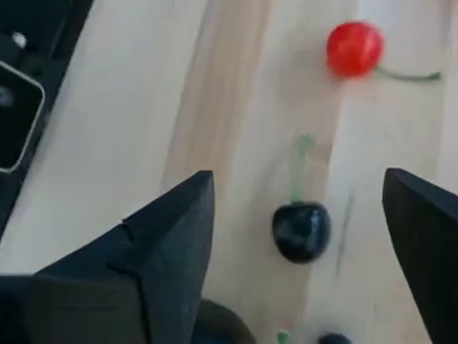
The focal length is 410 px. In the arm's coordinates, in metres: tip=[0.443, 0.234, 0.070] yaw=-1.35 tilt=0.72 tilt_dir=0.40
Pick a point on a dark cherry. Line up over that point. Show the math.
Dark cherry: at (301, 219)
Spot straight below the gripper: (318, 219)
Gap right in the picture ≈ -0.007 m
Gap up in the picture ≈ 0.000 m
Picture right, in the arm's axes = (cos(yaw), sin(yaw)) = (cos(-1.35), sin(-1.35)) = (0.219, -0.976)
Picture up, in the arm's axes = (-sin(yaw), cos(yaw)) = (0.976, 0.219)
Move = gap right · picture right + gap up · picture up = -0.007 · (0.219, -0.976) + 0.000 · (0.976, 0.219) = (-0.002, 0.007) m
Target = tip + move = (0.443, 0.234) + (-0.002, 0.007) = (0.441, 0.241) m
Length of the move = √((-0.002)² + 0.007²) = 0.007 m
Already lined up (within 0.02 m)? 0.007 < 0.02, so yes
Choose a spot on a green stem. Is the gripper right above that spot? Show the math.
Green stem: at (410, 78)
Spot straight below the gripper: (318, 219)
Gap right in the picture ≈ 0.045 m
Gap up in the picture ≈ 0.067 m
Picture right, in the arm's axes = (cos(yaw), sin(yaw)) = (cos(-1.35), sin(-1.35)) = (0.219, -0.976)
Picture up, in the arm's axes = (-sin(yaw), cos(yaw)) = (0.976, 0.219)
Move = gap right · picture right + gap up · picture up = 0.045 · (0.219, -0.976) + 0.067 · (0.976, 0.219) = (0.075, -0.029) m
Target = tip + move = (0.443, 0.234) + (0.075, -0.029) = (0.518, 0.205) m
Length of the move = √(0.075² + (-0.029)²) = 0.080 m
Lined up (within 0.02 m)? 0.080 ≥ 0.02, so no
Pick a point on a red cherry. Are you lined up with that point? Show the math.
Red cherry: at (356, 38)
Spot straight below the gripper: (318, 219)
Gap right in the picture ≈ 0.019 m
Gap up in the picture ≈ 0.077 m
Picture right, in the arm's axes = (cos(yaw), sin(yaw)) = (cos(-1.35), sin(-1.35)) = (0.219, -0.976)
Picture up, in the arm's axes = (-sin(yaw), cos(yaw)) = (0.976, 0.219)
Move = gap right · picture right + gap up · picture up = 0.019 · (0.219, -0.976) + 0.077 · (0.976, 0.219) = (0.079, -0.002) m
Target = tip + move = (0.443, 0.234) + (0.079, -0.002) = (0.522, 0.232) m
Length of the move = √(0.079² + (-0.002)²) = 0.079 m
Lined up (within 0.02 m)? 0.079 ≥ 0.02, so no
